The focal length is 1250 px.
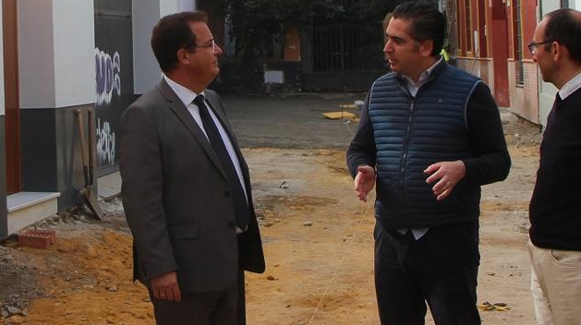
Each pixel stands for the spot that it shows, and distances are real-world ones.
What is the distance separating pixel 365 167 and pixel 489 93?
0.57 m

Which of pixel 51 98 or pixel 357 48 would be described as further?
pixel 357 48

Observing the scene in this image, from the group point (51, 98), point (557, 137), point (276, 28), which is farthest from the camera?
point (276, 28)

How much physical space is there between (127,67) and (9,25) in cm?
276

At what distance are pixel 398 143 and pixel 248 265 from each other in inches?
30.5

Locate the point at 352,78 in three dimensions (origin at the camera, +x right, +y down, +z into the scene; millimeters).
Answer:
(1648, -2247, 33264)

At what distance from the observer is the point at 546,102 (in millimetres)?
19399

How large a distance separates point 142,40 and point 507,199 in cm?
438

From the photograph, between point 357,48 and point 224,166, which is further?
point 357,48

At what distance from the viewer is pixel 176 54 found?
15.7 ft

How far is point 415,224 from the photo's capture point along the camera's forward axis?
478cm

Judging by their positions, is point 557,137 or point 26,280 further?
point 26,280

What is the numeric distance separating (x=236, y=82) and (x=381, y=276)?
91.4ft

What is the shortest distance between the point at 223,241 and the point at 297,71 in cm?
2851

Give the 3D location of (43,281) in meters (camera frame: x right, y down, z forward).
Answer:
(-1.80, 0.87, 9.08)

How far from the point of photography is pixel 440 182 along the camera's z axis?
4546mm

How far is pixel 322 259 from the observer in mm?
10242

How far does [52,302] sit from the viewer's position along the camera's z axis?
8622mm

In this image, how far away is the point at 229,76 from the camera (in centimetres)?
3258

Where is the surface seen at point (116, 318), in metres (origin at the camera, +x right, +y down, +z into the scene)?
(-1.15, 1.04, 8.25)

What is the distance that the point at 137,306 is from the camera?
867cm

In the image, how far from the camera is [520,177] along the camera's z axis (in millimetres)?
15145

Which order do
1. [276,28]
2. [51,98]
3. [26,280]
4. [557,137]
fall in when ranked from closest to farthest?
[557,137]
[26,280]
[51,98]
[276,28]
